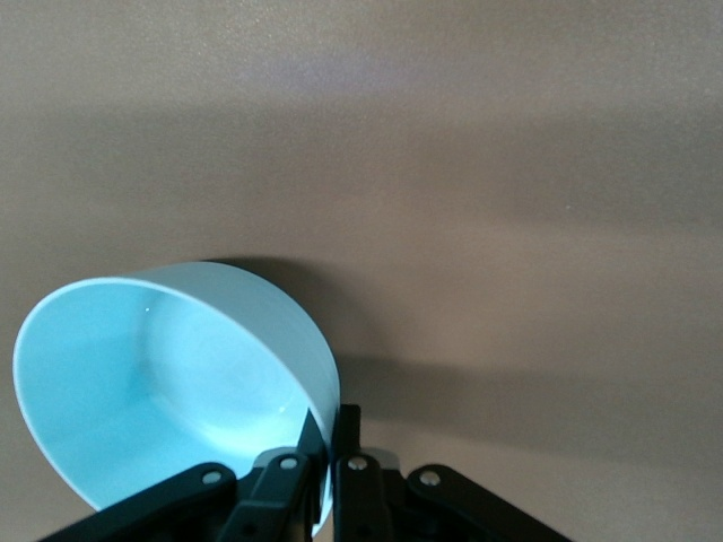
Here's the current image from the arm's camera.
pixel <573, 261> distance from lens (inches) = 5.4
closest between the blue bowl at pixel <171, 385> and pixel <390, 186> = pixel <390, 186>
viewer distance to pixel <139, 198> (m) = 0.164
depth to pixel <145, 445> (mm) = 182
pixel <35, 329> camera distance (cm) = 14.1
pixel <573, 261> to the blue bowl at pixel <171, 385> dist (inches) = 6.7
